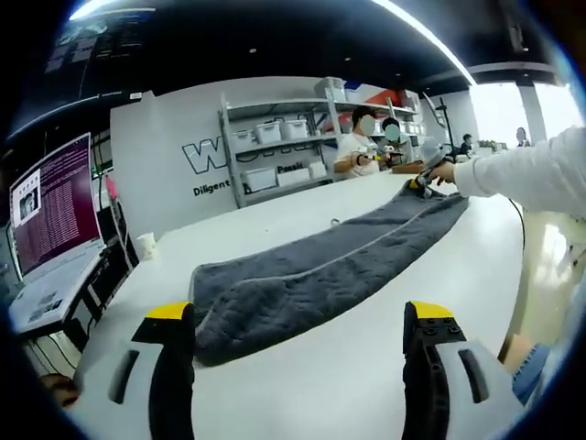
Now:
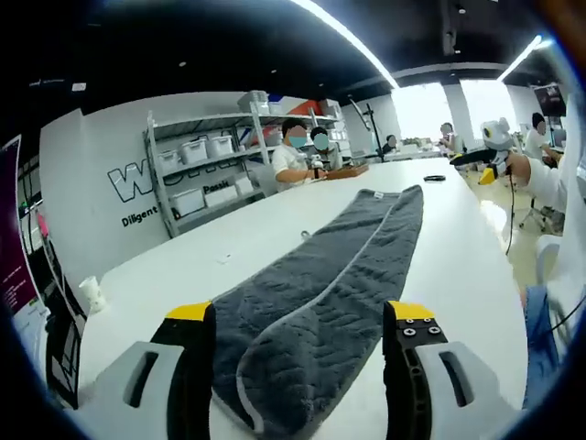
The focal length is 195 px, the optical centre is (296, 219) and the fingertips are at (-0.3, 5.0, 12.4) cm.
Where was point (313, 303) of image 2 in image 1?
[289, 278]
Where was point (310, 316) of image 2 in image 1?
[279, 285]
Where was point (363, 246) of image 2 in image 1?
[370, 242]
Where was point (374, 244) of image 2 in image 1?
[381, 243]
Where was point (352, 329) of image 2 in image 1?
[299, 307]
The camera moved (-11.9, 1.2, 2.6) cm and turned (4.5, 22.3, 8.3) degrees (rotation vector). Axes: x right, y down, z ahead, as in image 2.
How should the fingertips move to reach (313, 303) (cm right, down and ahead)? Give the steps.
Match in image 1: (289, 278)
Lens distortion: small
Without the rotation = (289, 278) rotated by (-4.5, -22.3, -8.3) degrees = (218, 308)
Parallax in x = 218 - 313 = -95 px
Pixels from centre = 218 - 296 = -78 px
Depth = (focal length · move right - pixels from centre · move ahead) / parallax = (195 · (-11.9) - (-78) · 2.6) / (-95) = (-2320.5 - (-202.8)) / (-95) = -2117.7 / (-95) = 22.3 cm
Right of the camera ≈ 2.1 cm
Down from the camera ≈ 10.4 cm
From the fingertips = (right, down, depth) - fingertips = (2.1, 10.4, 22.3) - (-0.3, 5.0, 12.4) = (2.4, 5.4, 9.9) cm
Between the fingers? no
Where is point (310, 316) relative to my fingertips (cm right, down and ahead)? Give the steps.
Match in image 1: (279, 285)
Lens distortion: small
Without the rotation = (279, 285) rotated by (-4.5, -22.3, -8.3) degrees = (207, 319)
Parallax in x = 207 - 310 = -103 px
Pixels from centre = 207 - 296 = -89 px
Depth = (focal length · move right - pixels from centre · move ahead) / parallax = (195 · (-11.9) - (-89) · 2.6) / (-103) = (-2320.5 - (-231.4)) / (-103) = -2089.1 / (-103) = 20.3 cm
Right of the camera ≈ 1.6 cm
Down from the camera ≈ 11.1 cm
From the fingertips = (right, down, depth) - fingertips = (1.6, 11.1, 20.3) - (-0.3, 5.0, 12.4) = (1.9, 6.1, 7.9) cm
Between the fingers? no
